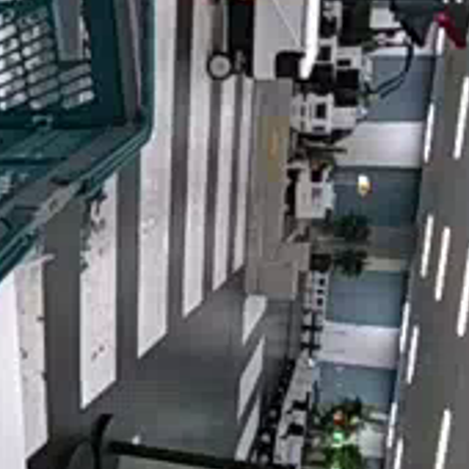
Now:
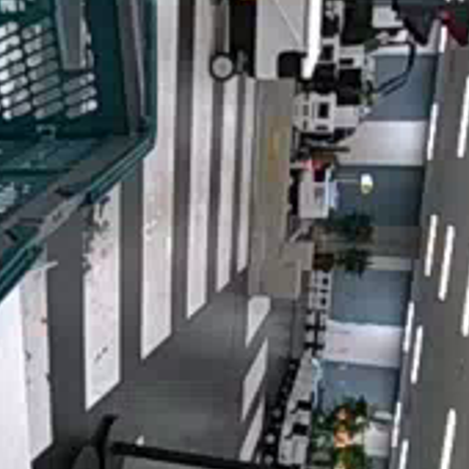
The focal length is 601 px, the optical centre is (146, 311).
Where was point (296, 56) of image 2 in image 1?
[294, 56]
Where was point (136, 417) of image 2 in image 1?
[132, 417]
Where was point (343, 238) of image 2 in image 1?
[340, 239]
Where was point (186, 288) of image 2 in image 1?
[182, 286]
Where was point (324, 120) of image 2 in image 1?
[321, 120]
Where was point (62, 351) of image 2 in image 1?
[57, 350]
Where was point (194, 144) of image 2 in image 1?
[191, 144]
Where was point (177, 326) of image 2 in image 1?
[174, 325]
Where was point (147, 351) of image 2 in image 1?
[144, 350]
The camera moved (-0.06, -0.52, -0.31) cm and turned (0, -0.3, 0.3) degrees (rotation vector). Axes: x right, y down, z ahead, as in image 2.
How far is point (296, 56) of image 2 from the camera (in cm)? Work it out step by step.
In image 1: (294, 56)
Lens distortion: small
With the camera's turn undone = (294, 56) rotated by (0, 0.3, -0.3) degrees = (296, 55)
Shift in y = 55 - 56 = -1 px, too small to triangulate
Estimated depth ~ 394.0 cm
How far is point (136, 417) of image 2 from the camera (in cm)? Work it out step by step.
In image 1: (132, 417)
Lens distortion: small
With the camera's turn undone = (132, 417) rotated by (0, 0.3, -0.3) degrees = (136, 417)
Shift in x = 136 - 136 = 0 px, too small to triangulate
Estimated depth ~ 336.8 cm
